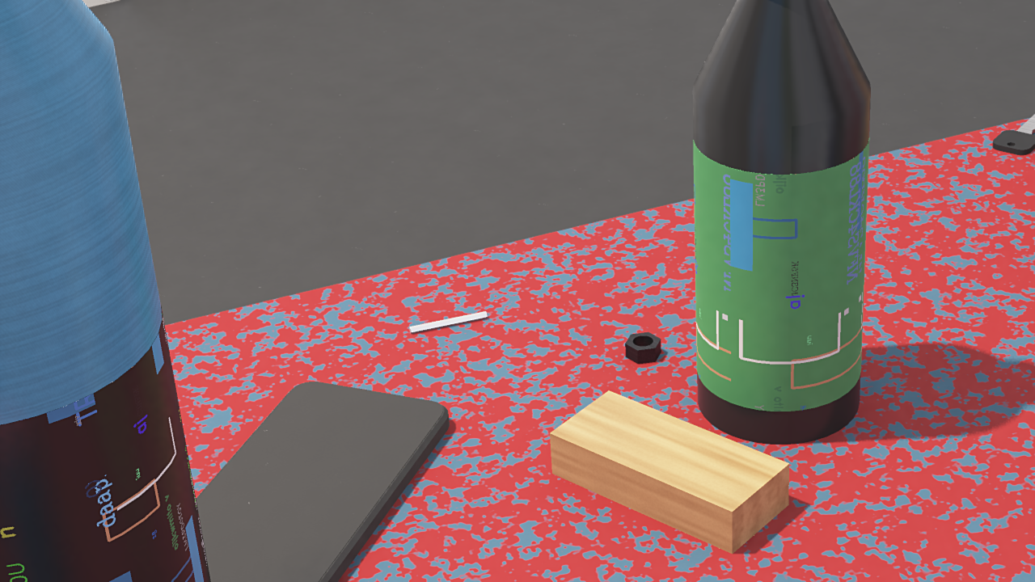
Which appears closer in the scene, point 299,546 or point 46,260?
point 46,260

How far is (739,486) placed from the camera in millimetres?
656

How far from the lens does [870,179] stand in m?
0.889

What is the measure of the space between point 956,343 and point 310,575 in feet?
0.933

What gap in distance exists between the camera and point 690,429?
2.257 feet

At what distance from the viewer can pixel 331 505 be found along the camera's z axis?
678 mm

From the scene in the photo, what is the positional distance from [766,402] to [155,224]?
1.636 m

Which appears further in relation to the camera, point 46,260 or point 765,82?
point 765,82

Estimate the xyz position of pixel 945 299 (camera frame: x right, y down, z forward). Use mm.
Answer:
(179, 4, 791)

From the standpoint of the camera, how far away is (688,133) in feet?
7.780

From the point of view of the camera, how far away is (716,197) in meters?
0.669

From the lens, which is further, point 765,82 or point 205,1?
point 205,1

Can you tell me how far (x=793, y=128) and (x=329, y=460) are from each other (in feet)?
0.691

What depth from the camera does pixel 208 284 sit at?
83.06 inches

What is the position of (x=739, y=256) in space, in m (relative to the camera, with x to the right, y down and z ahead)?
(0.079, -0.012, 0.673)

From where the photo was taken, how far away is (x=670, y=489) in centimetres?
66.0

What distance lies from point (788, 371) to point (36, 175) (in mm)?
330
